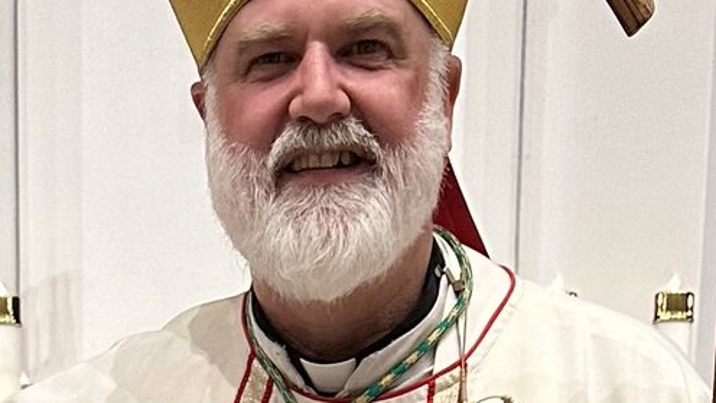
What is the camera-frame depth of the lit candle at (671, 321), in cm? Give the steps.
Edges: (673, 276), (685, 356)
Physical span across the line of sight ≈ 18.3 cm
Span in the image = √((685 - 673)² + (356 - 276)²) = 81 px
Focal length ≈ 1850 px
Distance from the camera = focal length × physical span / span in the image = 1850 × 18.3 / 81 = 418.0 cm
